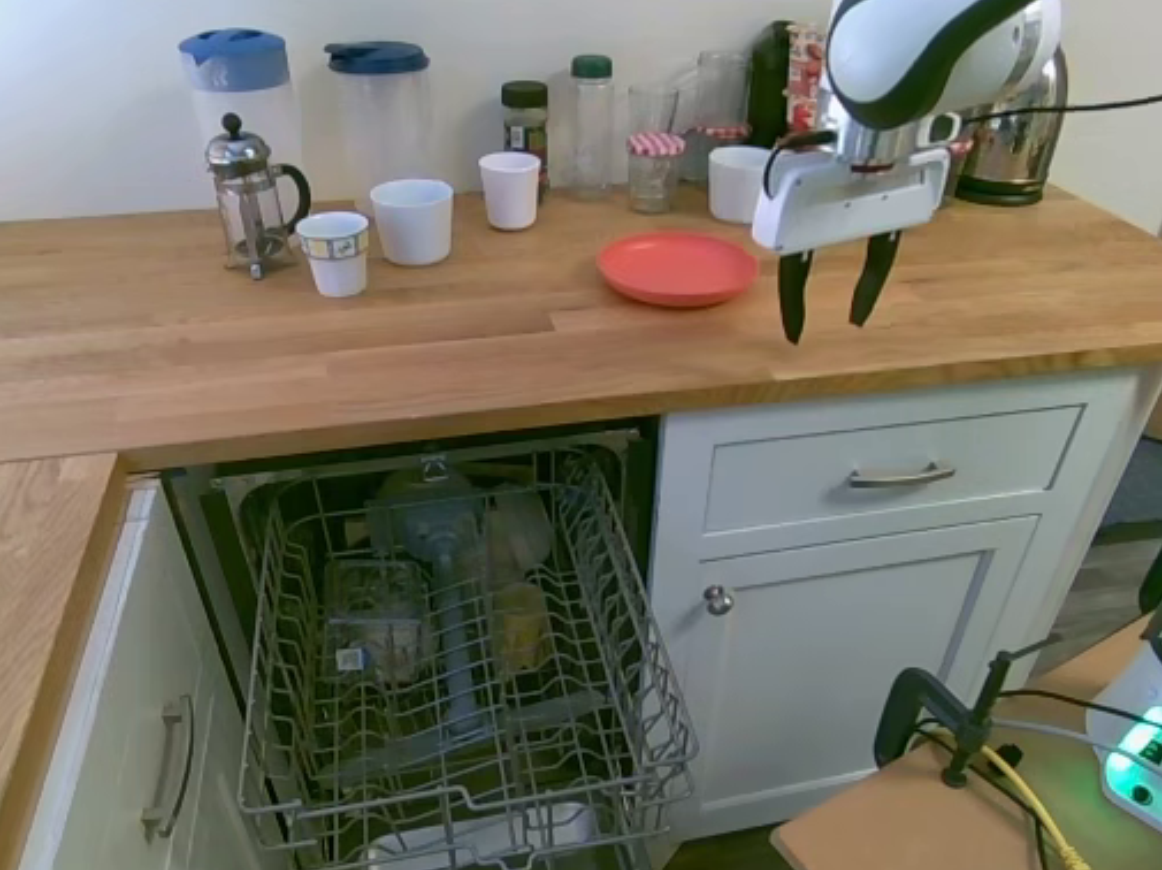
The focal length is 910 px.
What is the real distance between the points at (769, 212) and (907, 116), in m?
0.159
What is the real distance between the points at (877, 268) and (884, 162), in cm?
11.6
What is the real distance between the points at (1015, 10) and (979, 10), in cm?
2.1
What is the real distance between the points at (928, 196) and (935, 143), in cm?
6.1
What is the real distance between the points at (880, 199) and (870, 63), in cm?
21.5
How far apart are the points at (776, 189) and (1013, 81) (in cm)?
18.4
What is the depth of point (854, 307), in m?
0.903
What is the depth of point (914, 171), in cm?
81.0
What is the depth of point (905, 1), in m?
0.581
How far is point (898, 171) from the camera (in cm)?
80.1
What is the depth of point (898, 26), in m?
0.587
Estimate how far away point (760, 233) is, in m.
0.783
